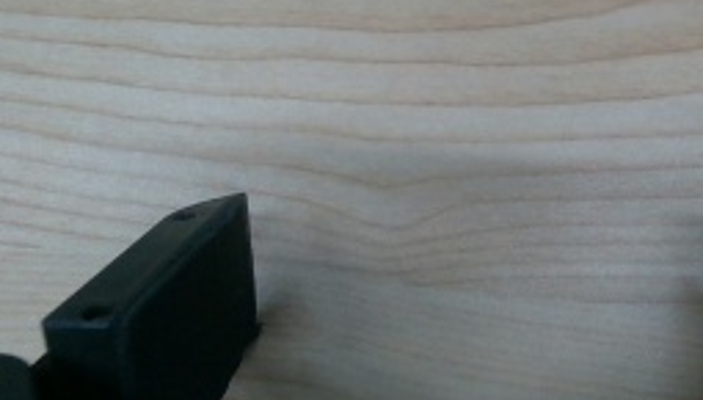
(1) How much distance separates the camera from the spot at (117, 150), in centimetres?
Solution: 12.5
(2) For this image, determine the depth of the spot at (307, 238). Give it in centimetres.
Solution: 11.1
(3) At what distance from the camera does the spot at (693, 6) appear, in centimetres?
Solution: 12.6
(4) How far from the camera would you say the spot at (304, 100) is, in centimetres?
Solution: 12.6
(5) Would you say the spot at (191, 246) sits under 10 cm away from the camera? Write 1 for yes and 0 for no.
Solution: 1
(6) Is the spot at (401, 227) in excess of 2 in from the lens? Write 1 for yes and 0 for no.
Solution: 1
